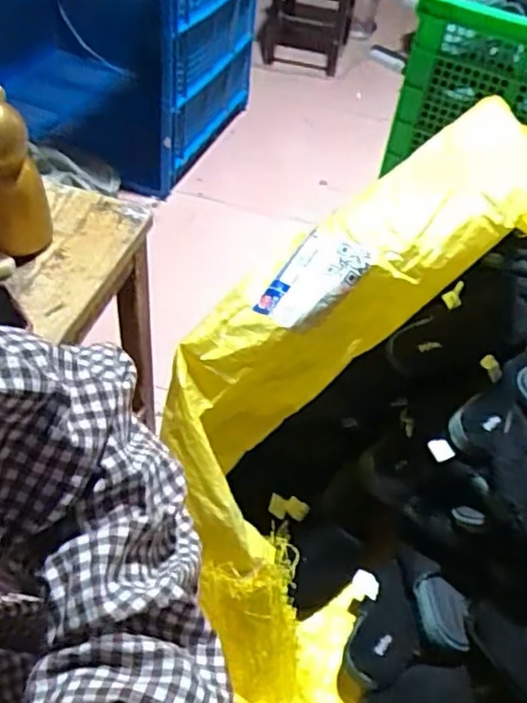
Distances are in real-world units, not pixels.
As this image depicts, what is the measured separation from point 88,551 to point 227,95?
1.71 meters

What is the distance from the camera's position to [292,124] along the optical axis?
1.85 metres

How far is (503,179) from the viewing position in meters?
0.78

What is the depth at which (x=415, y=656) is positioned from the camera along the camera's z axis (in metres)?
0.83

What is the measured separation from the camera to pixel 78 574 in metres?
0.32

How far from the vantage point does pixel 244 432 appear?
78.9 centimetres

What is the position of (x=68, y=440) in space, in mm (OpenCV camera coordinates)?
(-97, 44, 317)

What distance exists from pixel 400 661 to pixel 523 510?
10.16 inches

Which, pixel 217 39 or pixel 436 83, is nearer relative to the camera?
pixel 436 83

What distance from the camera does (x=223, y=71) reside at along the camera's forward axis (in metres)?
1.80

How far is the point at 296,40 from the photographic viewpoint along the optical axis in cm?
222.4

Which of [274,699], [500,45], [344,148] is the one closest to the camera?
[274,699]

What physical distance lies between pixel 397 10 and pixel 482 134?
1.73 m

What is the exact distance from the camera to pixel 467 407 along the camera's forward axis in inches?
34.69

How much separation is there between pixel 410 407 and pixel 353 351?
222 millimetres

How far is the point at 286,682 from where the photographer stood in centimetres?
76.5

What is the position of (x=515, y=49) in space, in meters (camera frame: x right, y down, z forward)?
(0.441, -0.529, 1.146)

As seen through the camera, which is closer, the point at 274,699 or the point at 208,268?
the point at 274,699

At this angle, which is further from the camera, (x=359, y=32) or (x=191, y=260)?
(x=359, y=32)

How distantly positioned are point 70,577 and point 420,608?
66.8 centimetres

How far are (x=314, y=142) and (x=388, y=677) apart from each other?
143.5 centimetres

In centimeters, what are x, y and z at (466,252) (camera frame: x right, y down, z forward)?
(23.7, -11.5, 75.8)

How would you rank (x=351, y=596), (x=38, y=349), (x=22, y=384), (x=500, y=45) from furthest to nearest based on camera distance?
(x=500, y=45) > (x=351, y=596) > (x=38, y=349) > (x=22, y=384)
